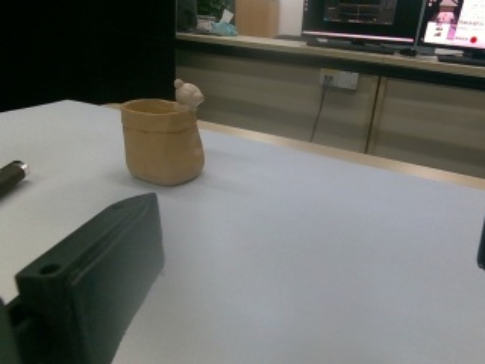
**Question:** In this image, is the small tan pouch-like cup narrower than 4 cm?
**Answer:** no

